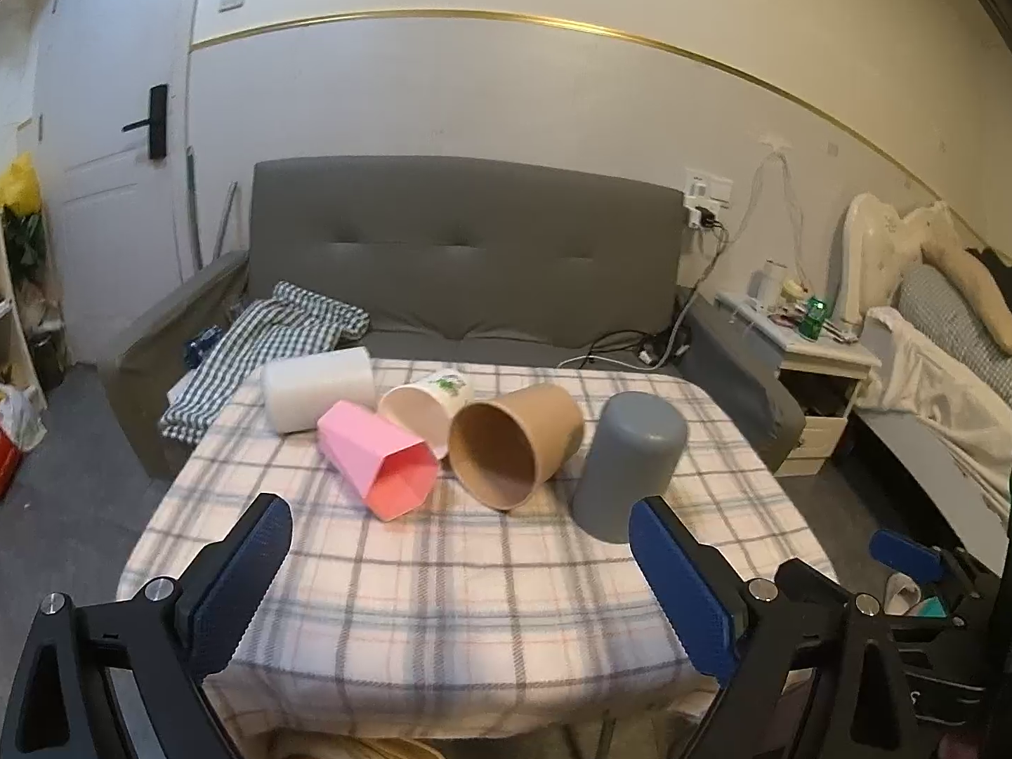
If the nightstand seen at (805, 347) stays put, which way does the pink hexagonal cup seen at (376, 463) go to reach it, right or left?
right
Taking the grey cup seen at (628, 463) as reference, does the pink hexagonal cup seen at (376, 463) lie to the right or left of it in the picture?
left
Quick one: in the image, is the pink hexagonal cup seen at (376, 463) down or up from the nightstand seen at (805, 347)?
down
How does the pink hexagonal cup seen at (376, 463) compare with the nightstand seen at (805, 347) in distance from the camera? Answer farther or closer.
closer
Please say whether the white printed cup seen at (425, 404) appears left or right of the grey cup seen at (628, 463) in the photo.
left
